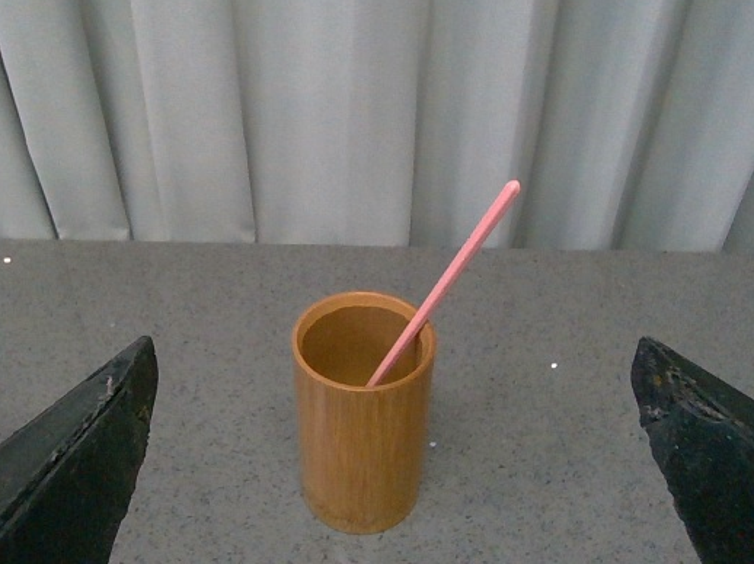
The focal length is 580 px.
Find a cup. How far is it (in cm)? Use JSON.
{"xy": [361, 433], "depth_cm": 31.1}
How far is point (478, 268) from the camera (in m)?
0.603
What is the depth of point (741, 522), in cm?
7.6
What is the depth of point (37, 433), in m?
0.074
